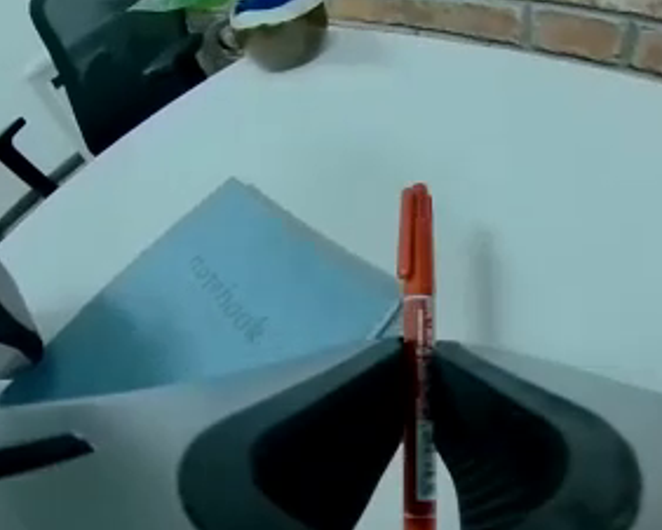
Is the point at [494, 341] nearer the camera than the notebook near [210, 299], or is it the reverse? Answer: The point at [494, 341]
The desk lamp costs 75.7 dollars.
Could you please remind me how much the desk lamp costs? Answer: 75.7 dollars
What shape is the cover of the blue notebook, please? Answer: Rectangular
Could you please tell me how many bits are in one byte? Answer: Eight bits
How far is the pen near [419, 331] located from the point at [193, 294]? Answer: Roughly 4.9 inches
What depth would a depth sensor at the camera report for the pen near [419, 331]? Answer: Roughly 4.8 inches
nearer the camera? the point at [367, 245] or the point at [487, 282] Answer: The point at [487, 282]
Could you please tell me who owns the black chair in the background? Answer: I'm sorry, but the photo can't tell me who owns the chair.
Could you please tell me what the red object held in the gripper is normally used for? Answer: Writing or marking
